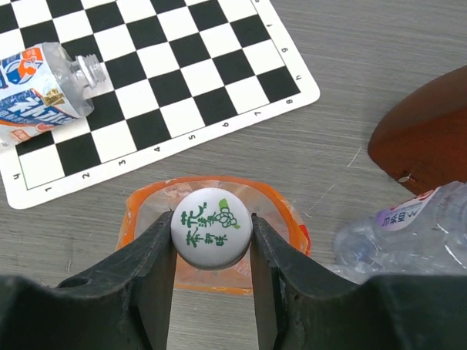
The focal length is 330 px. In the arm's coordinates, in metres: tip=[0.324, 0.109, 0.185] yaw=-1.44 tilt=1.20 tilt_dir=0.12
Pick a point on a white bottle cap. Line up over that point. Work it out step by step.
White bottle cap: pixel (212, 221)
Going straight down, the gripper lands at: (213, 223)
Error right in the image ≈ 0.000 m
Error up in the image ≈ -0.003 m
Image right, in the arm's axes = (cos(yaw), sin(yaw)) = (cos(-1.44), sin(-1.44)) = (0.130, -0.991)
Image up, in the arm's axes = (-sin(yaw), cos(yaw)) = (0.991, 0.130)
Move = error right × image right + error up × image up = 0.000 × (0.130, -0.991) + (-0.003) × (0.991, 0.130) = (-0.003, 0.000) m
Target = tip + move = (0.324, 0.109) + (-0.003, 0.000) = (0.321, 0.109) m
Distance to move = √((-0.003)² + 0.000²) = 0.003 m
Lined up before moving (within 0.02 m)? 0.003 < 0.02, so yes
